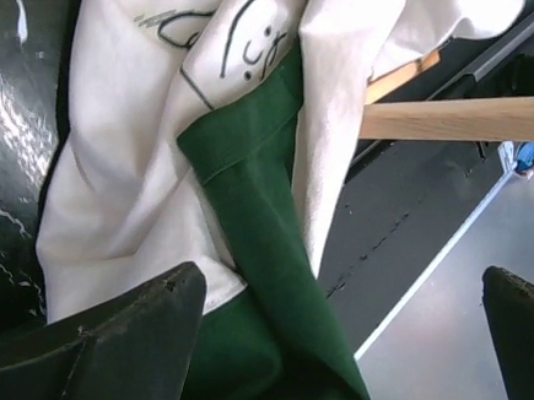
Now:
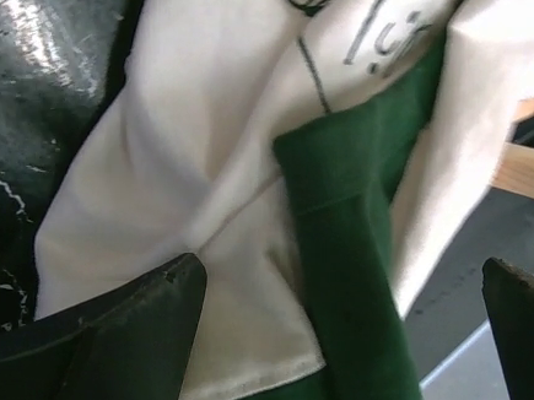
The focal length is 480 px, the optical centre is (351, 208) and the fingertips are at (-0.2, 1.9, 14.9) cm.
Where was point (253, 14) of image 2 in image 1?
[144, 61]
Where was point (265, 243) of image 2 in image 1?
[191, 211]
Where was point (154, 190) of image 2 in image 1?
[107, 195]
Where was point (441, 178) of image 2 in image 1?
[319, 141]
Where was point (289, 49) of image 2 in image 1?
[175, 78]
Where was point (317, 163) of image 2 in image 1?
[206, 147]
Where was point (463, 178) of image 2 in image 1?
[335, 137]
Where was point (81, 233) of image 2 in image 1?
[66, 235]
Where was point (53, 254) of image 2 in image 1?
[49, 254]
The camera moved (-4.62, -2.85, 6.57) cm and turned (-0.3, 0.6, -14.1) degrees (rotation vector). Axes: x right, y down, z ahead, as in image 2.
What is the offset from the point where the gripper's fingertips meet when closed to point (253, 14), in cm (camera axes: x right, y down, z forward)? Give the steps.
In image 1: (144, 61)
Lens distortion: small
Without the rotation = (144, 61) rotated by (0.3, -0.6, 14.1) degrees = (180, 11)
Disparity in x = 180 - 253 = -73 px
Pixels from centre = 180 - 351 = -171 px
Depth = (focal length * move right - pixels from centre * move ahead) / disparity = (480 * (-4.62) - (-171) * 6.57) / (-73) = (-2217.6 - (-1123.47)) / (-73) = -1094.13 / (-73) = 15.0 cm
Right of the camera = (x - centre x) * depth / focal length = (253 - 351) * 15.0 / 480 = -3.1 cm
Down from the camera = (y - centre y) * depth / focal length = (14 - 208) * 15.0 / 480 = -6.1 cm
From the fingertips = (right, down, depth) - fingertips = (-3.1, -6.1, 15.0) - (-0.2, 1.9, 14.9) = (-2.9, -8.0, 0.1) cm
Between the fingers? no
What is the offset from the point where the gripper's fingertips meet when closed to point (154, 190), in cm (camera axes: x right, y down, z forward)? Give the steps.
In image 1: (107, 195)
Lens distortion: small
Without the rotation = (107, 195) rotated by (0.3, -0.6, 14.1) degrees = (111, 132)
Disparity in y = 132 - 190 = -58 px
Pixels from centre = 132 - 208 = -76 px
Depth = (focal length * move down - pixels from centre * move ahead) / disparity = (480 * (-2.85) - (-76) * 6.57) / (-58) = (-1368 - (-499.32)) / (-58) = -868.68 / (-58) = 15.0 cm
Right of the camera = (x - centre x) * depth / focal length = (154 - 351) * 15.0 / 480 = -6.2 cm
Down from the camera = (y - centre y) * depth / focal length = (190 - 208) * 15.0 / 480 = -0.6 cm
From the fingertips = (right, down, depth) - fingertips = (-6.2, -0.6, 15.0) - (-0.2, 1.9, 14.9) = (-6.0, -2.5, 0.1) cm
Between the fingers? no
